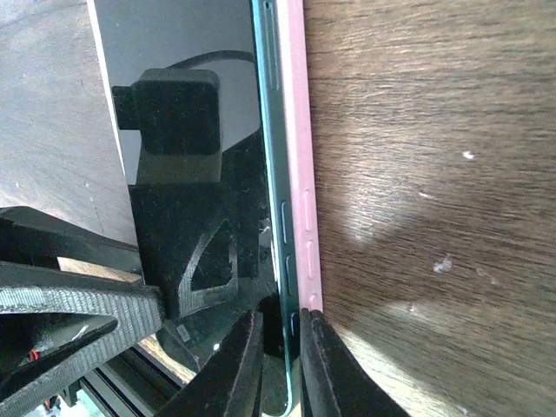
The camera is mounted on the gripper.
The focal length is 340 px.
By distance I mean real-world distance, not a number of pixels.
Judging from the image, how far is the spot at pixel 264,253 from the spot at pixel 208,27? Round it.
It comes to 6 centimeters.
Checking: how far is the spot at pixel 466,364 from the spot at pixel 317,398? Round it.
Close to 4 centimeters.
How much distance separates the camera from the spot at pixel 208,27? Round it.
Approximately 9 centimeters.
Compare the spot at pixel 317,398 with the spot at pixel 466,364: which one is closer to the camera?
The closer one is the spot at pixel 317,398.
What's the range from the camera to the spot at pixel 480,311? Round it.
Roughly 8 centimeters.
